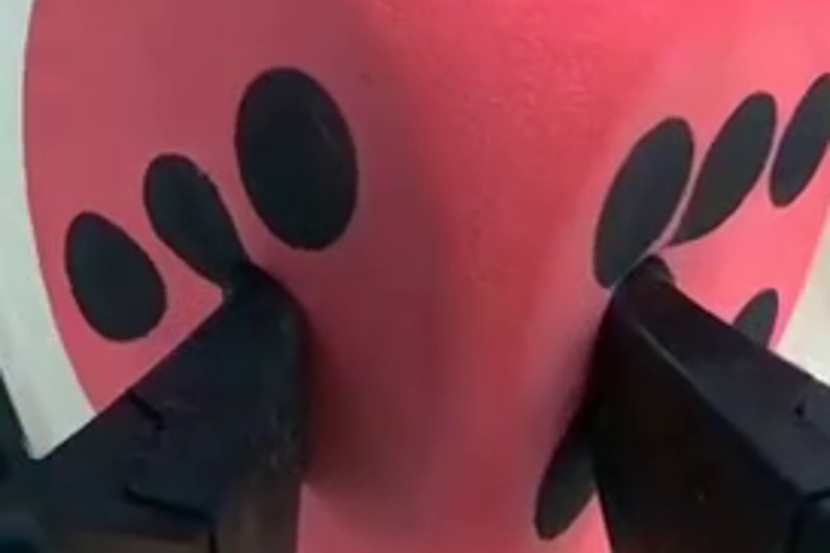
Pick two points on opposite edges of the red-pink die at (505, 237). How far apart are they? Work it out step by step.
True span: about 10.2 cm
Edges: (24, 171), (807, 280)
Span in the image = sqrt((807 - 24)^2 + (280 - 171)^2) = 791 px
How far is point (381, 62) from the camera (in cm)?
8.2
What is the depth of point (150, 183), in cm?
10.6
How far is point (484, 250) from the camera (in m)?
0.081
